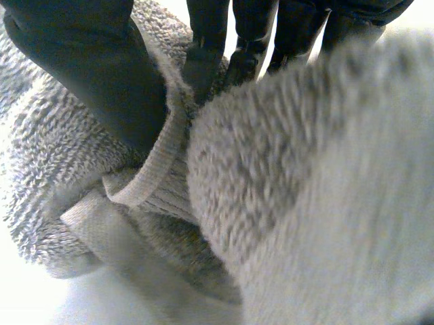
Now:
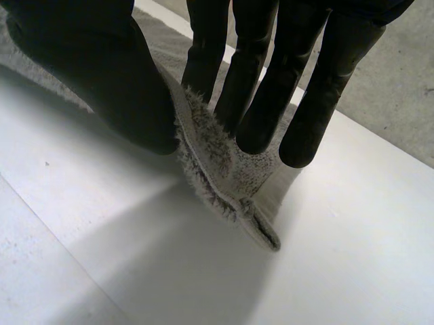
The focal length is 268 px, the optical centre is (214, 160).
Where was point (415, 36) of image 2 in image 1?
out of view
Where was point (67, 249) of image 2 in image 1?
out of view
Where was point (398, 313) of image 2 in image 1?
out of view
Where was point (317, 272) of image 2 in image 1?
out of view
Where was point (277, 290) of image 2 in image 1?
out of view
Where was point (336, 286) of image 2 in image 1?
out of view
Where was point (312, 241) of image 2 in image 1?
out of view
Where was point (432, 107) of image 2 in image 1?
out of view
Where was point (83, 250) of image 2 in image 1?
out of view
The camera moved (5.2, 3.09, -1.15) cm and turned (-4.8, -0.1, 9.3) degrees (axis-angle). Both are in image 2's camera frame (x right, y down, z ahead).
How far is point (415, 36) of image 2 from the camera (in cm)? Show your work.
Match in image 1: out of view, so can't triangulate
Estimated depth ≈ 44.3 cm
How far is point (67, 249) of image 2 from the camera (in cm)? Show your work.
Match in image 1: out of view, so can't triangulate
Estimated depth ≈ 12.8 cm
